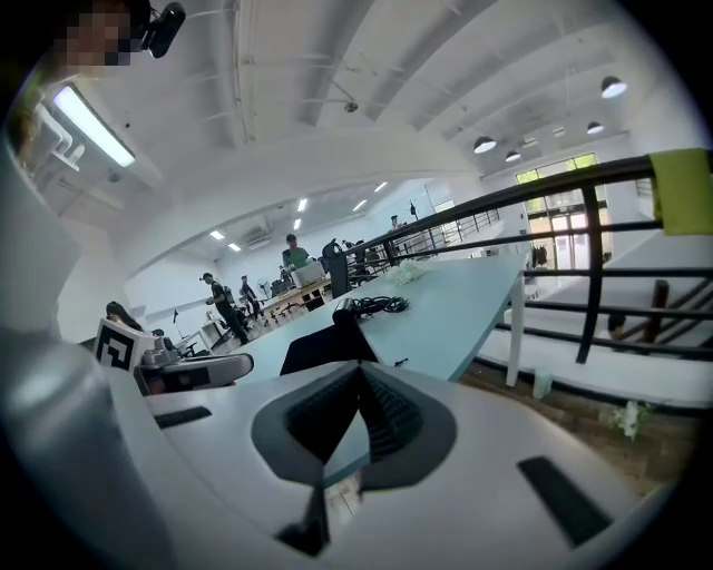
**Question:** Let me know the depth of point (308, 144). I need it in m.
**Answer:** Around 2.486 metres

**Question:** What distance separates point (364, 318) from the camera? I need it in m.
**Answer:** Around 0.555 metres

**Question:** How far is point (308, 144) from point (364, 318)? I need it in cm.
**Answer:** Around 338.0 centimetres

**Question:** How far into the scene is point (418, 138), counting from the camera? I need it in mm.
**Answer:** Around 3522 millimetres

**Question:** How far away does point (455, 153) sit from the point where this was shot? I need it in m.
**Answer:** Around 4.180 metres

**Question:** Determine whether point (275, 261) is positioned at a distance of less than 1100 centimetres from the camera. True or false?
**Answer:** True

